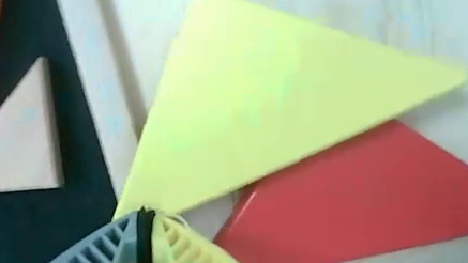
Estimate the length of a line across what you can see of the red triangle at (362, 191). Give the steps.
Physical size ≈ 3.1 cm
Endpoints: (352, 140), (376, 254)
Apparent size = sqrt((376 - 352)^2 + (254 - 140)^2) = 116 px
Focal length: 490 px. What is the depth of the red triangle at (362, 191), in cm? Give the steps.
Distance from the camera = focal length * physical size / apparent size = 490 * 3.1 / 116 = 13.1 cm
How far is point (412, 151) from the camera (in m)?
0.12
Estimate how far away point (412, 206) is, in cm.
12.6
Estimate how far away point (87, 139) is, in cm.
13.4
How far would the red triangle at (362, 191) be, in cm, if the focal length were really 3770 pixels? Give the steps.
Distance from the camera = focal length * physical size / apparent size = 3770 * 3.1 / 116 = 100.8 cm
